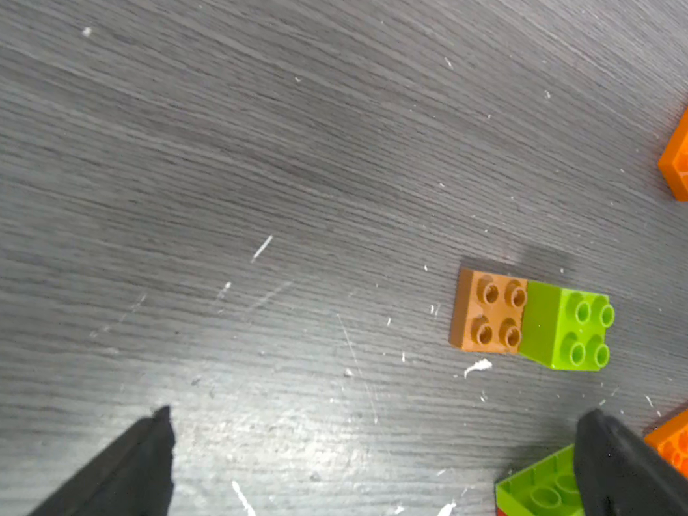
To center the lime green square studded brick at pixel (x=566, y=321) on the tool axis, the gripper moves 8.5 cm right and 3.9 cm down.
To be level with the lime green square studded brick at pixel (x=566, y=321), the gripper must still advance 8.1 cm.
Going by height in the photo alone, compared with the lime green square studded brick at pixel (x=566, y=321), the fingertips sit lower.
